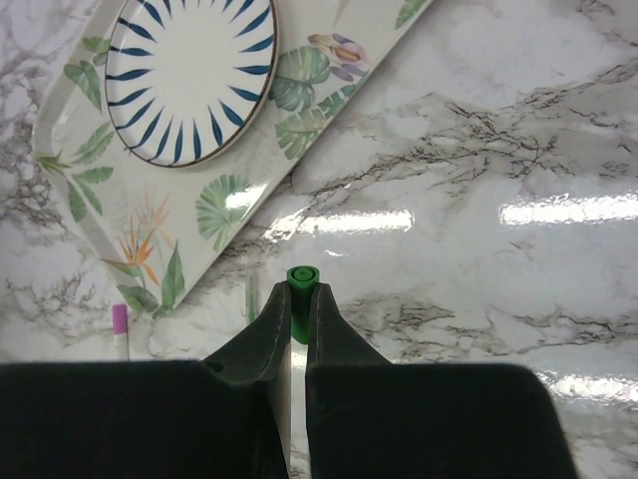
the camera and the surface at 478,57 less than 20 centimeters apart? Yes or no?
No.
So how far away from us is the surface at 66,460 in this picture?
3 centimeters.
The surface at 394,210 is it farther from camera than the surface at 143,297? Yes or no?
No.
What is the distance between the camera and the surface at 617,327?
24 centimeters.
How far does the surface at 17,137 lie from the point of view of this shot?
51 centimeters.
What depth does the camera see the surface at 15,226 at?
51 centimeters.
